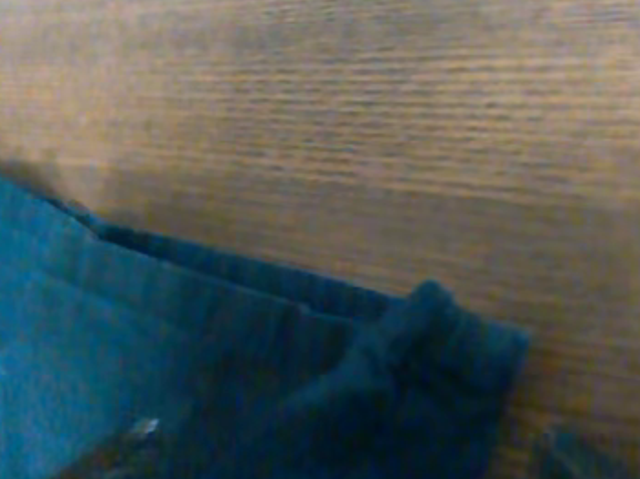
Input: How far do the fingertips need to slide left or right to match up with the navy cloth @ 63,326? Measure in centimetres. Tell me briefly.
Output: Something like 8.4 centimetres to the left.
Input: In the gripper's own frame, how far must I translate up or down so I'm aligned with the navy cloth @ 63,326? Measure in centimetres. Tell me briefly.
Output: Shift 2.6 centimetres down.
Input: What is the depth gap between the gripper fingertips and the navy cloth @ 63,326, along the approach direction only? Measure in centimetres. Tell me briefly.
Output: 7.4 centimetres or so.
